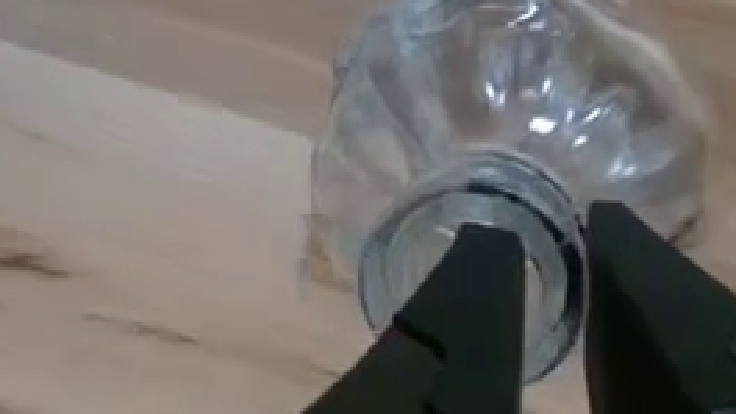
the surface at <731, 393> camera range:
6 centimeters.
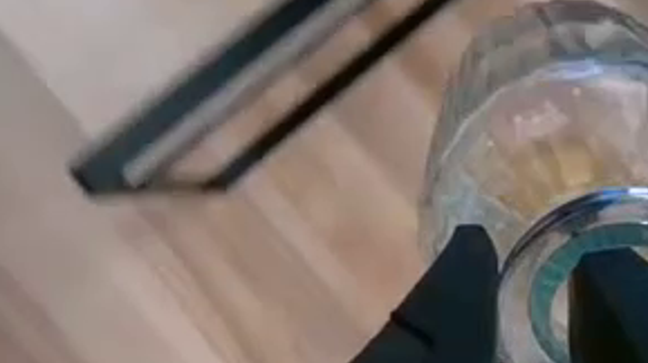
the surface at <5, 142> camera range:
40 centimeters.
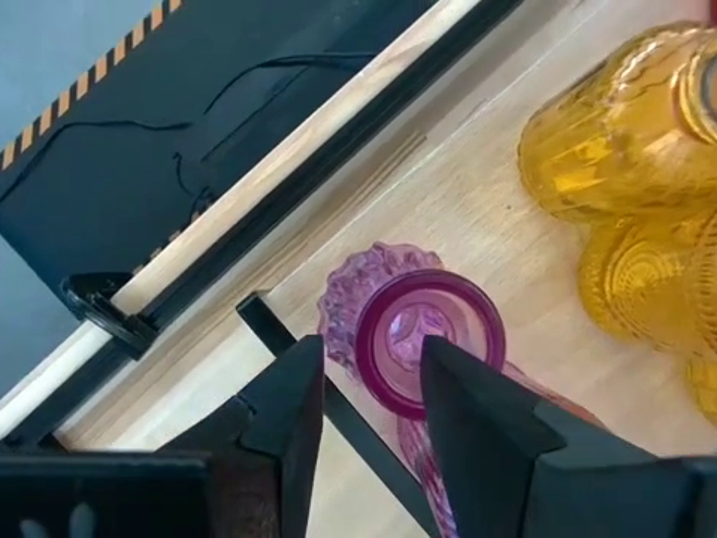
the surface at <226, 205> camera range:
37 centimeters.
